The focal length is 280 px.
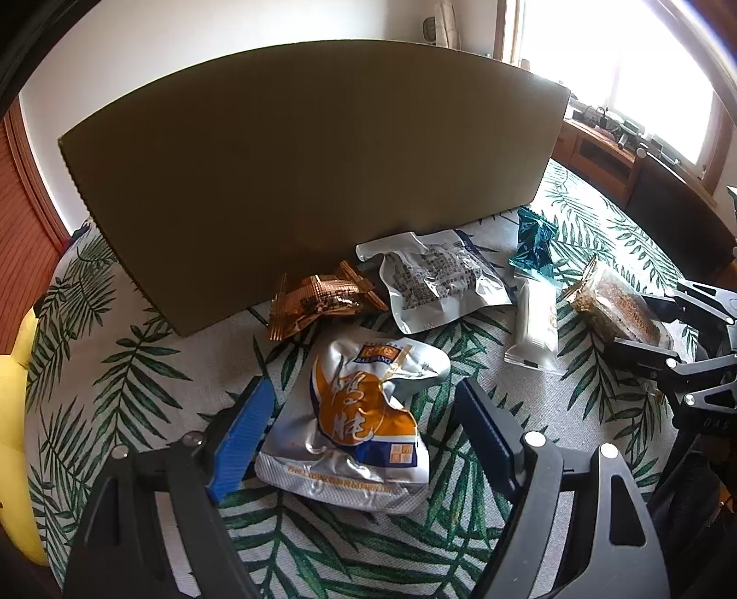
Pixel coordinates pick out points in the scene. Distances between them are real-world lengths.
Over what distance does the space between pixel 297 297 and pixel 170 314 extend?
0.068 metres

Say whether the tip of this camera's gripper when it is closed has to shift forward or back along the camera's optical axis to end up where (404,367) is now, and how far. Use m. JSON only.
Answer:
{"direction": "back", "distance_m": 0.019}

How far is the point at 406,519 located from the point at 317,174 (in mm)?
142

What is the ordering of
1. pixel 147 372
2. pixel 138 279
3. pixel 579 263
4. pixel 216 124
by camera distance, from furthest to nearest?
pixel 579 263, pixel 147 372, pixel 138 279, pixel 216 124

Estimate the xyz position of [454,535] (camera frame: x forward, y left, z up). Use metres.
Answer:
(0.080, -0.035, -0.090)

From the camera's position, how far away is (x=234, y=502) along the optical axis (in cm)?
8.6

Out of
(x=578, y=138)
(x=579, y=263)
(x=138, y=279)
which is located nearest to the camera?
(x=138, y=279)

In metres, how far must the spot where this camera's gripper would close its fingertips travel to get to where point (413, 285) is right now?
0.050

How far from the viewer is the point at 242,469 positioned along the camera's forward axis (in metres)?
0.076

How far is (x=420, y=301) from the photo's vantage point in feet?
0.438

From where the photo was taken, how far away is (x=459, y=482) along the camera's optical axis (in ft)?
0.310

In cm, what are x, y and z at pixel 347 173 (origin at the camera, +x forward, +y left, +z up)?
(11.2, 0.8, 5.7)

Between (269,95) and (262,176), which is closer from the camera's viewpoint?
(269,95)

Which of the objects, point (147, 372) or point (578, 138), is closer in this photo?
point (147, 372)

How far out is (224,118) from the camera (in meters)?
0.068

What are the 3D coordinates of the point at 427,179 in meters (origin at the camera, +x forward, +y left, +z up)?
(0.138, -0.033, 0.067)

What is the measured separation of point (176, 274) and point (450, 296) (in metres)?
0.129

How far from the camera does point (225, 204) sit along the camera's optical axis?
9.3 cm

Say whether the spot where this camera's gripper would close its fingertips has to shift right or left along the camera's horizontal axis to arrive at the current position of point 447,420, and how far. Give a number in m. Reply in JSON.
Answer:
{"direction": "right", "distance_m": 0.035}

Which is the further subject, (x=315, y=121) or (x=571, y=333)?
(x=571, y=333)

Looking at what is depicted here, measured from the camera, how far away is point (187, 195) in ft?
0.268

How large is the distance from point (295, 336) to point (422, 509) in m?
0.099

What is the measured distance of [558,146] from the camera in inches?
34.72

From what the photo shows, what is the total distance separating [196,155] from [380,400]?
0.109 metres

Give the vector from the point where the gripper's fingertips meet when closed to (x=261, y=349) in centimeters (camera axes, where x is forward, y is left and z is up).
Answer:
(0.0, 5.1, 1.4)

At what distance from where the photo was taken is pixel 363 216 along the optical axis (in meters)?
0.138
